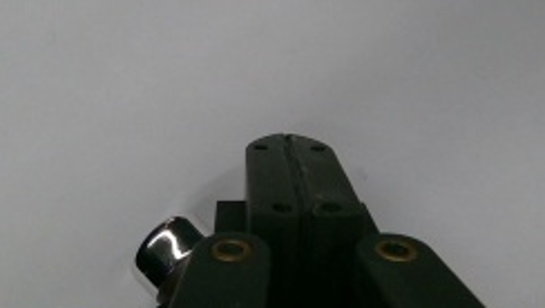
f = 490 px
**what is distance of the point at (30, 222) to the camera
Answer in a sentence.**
The point at (30, 222) lies at roughly 4.9 inches from the camera.

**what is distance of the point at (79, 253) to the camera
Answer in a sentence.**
The point at (79, 253) lies at roughly 4.7 inches from the camera.

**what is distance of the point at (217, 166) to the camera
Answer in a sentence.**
The point at (217, 166) lies at roughly 4.9 inches from the camera.

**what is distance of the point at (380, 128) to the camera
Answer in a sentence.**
The point at (380, 128) lies at roughly 4.8 inches from the camera.

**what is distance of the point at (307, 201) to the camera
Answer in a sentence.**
The point at (307, 201) lies at roughly 3.3 inches from the camera.

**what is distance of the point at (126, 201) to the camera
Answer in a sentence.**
The point at (126, 201) lies at roughly 4.8 inches from the camera.

